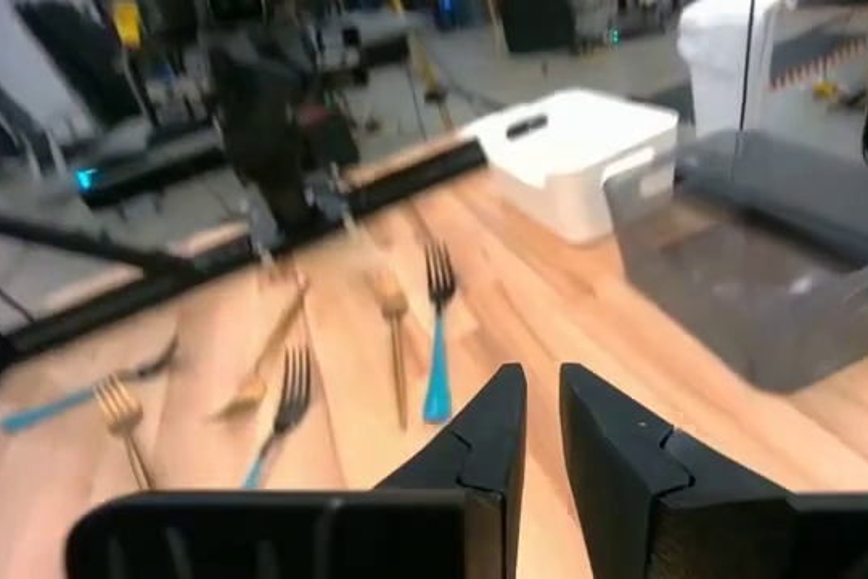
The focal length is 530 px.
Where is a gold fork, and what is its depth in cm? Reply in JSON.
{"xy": [119, 404], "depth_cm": 45.8}
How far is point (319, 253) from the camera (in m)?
0.619
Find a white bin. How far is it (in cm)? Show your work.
Location: (576, 145)
Edges: (518, 206), (603, 93)
Size in pixels = √((603 - 518)² + (206 - 93)²) = 141 px
True size ≈ 16.1 cm
Distance = focal length × true size / size in pixels = 530 × 16.1 / 141 = 60.5 cm
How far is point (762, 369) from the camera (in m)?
0.306
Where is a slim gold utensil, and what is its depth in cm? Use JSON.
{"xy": [251, 391], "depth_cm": 43.4}
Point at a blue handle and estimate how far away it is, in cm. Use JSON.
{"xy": [436, 401], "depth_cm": 37.4}
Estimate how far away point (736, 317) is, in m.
0.300
